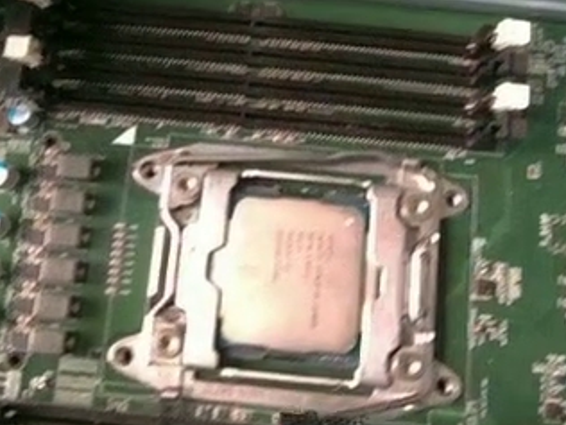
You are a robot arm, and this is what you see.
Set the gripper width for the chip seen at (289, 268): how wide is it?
I'd estimate 0.043 meters.

